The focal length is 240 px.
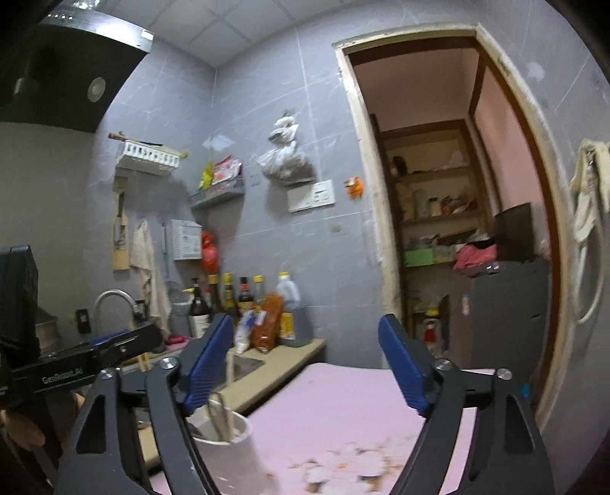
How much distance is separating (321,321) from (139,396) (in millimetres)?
773

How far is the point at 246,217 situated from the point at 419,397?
0.948 meters

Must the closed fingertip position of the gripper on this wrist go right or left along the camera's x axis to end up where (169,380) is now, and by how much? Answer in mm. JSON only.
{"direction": "left", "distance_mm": 54}

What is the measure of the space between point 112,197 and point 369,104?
7.144ft

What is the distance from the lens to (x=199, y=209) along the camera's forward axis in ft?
3.348

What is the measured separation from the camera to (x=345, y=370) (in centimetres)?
51.7

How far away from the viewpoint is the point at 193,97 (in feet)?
3.174

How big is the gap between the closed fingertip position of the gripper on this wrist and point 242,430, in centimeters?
19.1

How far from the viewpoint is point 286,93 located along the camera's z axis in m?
0.857

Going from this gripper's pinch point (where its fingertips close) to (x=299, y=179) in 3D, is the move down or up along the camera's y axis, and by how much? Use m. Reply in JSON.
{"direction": "up", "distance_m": 0.298}

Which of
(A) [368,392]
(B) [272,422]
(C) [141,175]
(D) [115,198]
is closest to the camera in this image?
(B) [272,422]

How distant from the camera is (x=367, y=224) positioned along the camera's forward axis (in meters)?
0.732

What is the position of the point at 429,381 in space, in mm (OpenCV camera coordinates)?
(50, 51, 73)

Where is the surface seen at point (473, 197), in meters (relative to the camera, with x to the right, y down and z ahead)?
(1.463, -0.491, 1.570)

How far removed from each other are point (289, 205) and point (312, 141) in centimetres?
26.1

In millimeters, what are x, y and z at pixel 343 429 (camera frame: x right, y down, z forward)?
(67, 288, 301)

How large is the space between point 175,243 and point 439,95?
2317 millimetres

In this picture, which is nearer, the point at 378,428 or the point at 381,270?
the point at 378,428

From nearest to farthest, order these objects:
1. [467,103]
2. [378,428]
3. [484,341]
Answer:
1. [378,428]
2. [484,341]
3. [467,103]

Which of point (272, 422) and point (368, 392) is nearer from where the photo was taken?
point (272, 422)

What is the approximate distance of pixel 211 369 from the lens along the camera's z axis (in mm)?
91

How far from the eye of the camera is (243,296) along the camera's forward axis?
89.0 centimetres

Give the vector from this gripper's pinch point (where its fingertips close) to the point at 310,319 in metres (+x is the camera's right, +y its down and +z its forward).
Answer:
(0.028, 0.197, 0.691)

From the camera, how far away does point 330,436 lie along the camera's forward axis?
28.9 centimetres

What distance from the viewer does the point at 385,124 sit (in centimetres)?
181.2

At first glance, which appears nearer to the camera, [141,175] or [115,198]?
[115,198]

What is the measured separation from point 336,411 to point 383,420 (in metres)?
0.094
